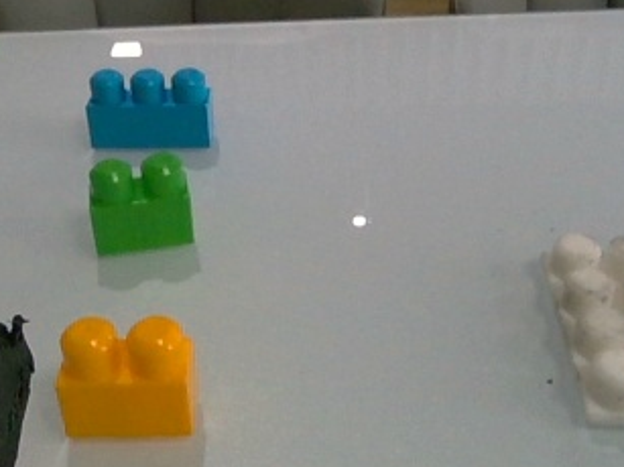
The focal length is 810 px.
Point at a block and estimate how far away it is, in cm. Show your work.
Pixel: (122, 386)
Edges: (57, 376), (196, 376)
Apparent size = 196 - 57 = 139 px
True size ≈ 6.5 cm
Distance from the camera = focal length · true size / apparent size = 810 · 6.5 / 139 = 37.9 cm
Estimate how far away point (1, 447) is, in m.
0.091
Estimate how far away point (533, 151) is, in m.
0.625
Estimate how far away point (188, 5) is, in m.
1.021
